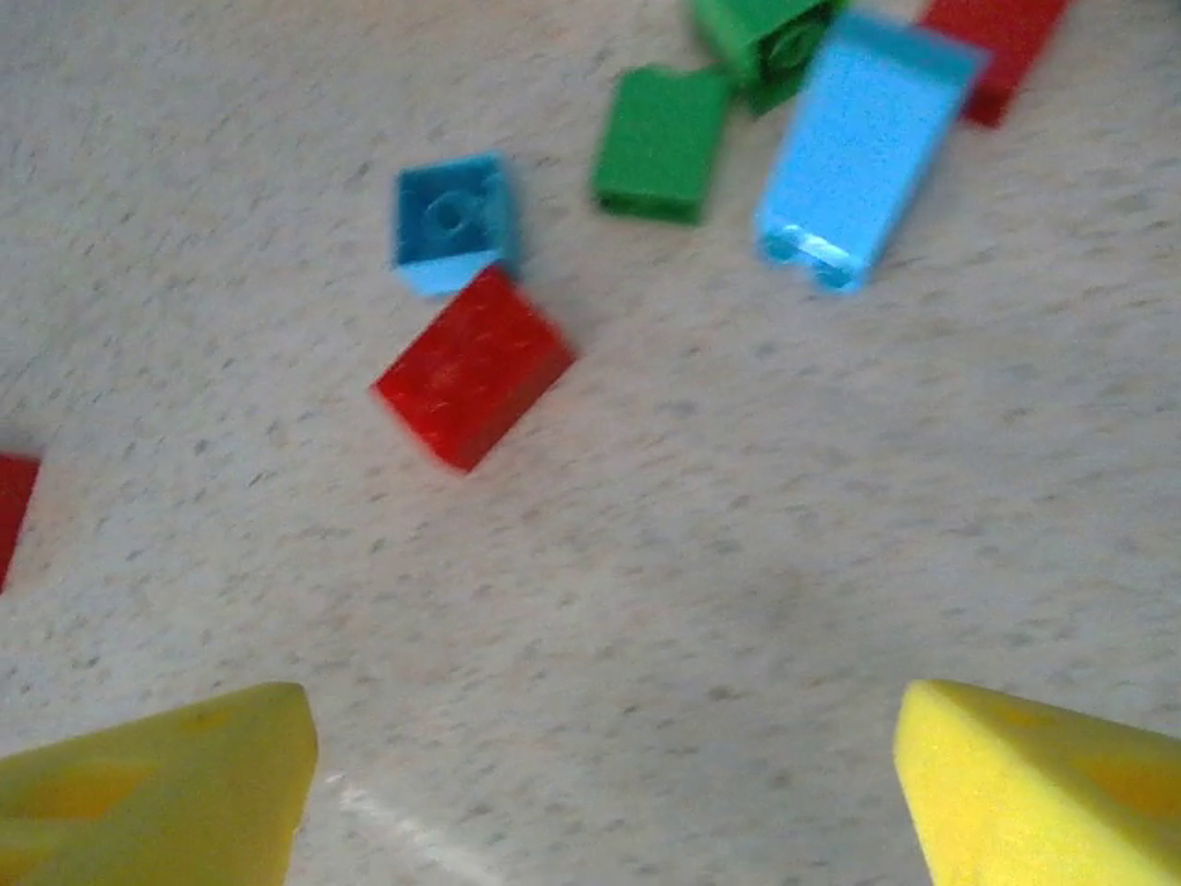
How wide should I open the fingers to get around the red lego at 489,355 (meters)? around 0.045 m
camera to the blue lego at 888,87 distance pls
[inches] around 6.1 in
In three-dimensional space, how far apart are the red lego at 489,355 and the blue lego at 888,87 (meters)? around 0.111 m
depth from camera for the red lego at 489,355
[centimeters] around 19.0 cm
